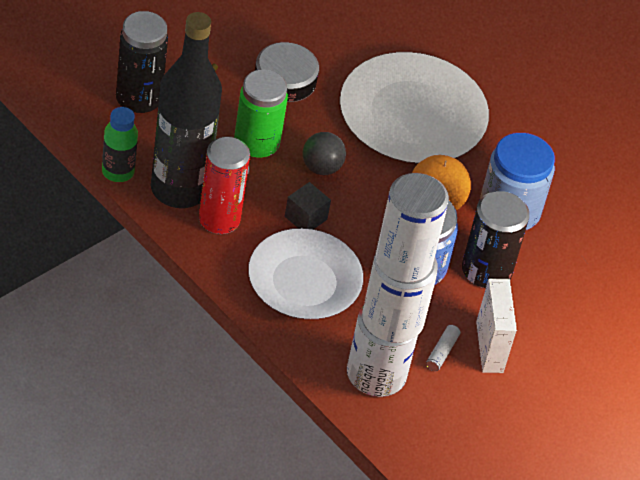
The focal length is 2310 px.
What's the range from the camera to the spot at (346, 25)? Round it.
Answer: 11 feet
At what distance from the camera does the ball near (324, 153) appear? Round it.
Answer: 10 feet
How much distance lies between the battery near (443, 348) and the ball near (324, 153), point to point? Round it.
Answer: 1 foot
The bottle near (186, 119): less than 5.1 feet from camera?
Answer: nope
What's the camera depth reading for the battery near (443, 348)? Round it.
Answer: 9 feet
